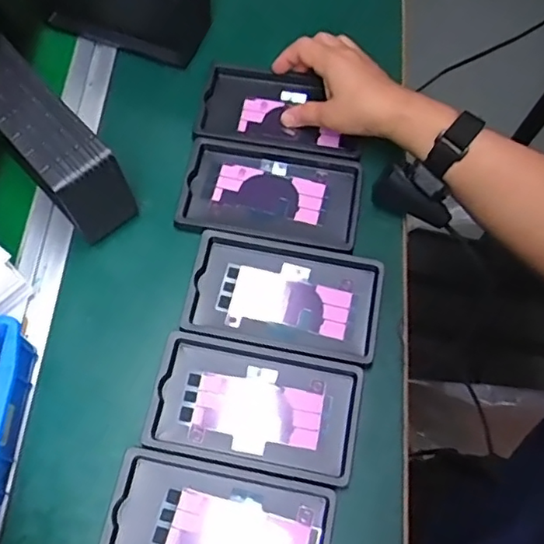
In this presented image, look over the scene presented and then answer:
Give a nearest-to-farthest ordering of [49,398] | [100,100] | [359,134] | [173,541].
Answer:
[173,541], [49,398], [359,134], [100,100]

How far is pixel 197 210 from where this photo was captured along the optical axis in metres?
0.52

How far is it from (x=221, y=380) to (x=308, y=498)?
0.365 ft

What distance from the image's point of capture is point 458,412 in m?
0.92

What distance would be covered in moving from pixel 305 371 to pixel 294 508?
4.08 inches

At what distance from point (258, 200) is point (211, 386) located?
17.6 cm

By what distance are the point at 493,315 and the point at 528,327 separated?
2.23 inches

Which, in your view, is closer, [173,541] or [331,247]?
[173,541]

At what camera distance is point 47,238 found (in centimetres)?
50.1

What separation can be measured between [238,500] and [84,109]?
40.4 centimetres

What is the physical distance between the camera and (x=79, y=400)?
1.531 feet

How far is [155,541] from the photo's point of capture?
1.374 feet

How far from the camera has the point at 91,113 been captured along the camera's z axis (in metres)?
0.59

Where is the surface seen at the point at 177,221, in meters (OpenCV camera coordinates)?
(-0.083, -0.045, 0.510)

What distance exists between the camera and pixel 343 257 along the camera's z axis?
49.9 centimetres

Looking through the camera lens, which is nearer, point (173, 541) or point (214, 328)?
point (173, 541)

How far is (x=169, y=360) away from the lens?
45.8cm

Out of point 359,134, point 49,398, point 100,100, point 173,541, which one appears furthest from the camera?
point 100,100

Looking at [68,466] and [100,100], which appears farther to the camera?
[100,100]

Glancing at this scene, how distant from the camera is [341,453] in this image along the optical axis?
1.449 feet

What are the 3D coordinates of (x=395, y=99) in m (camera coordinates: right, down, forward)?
(0.105, -0.146, 0.489)

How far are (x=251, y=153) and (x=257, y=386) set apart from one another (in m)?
0.22

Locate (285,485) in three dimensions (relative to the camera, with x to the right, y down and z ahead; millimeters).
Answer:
(10, 158, 428)
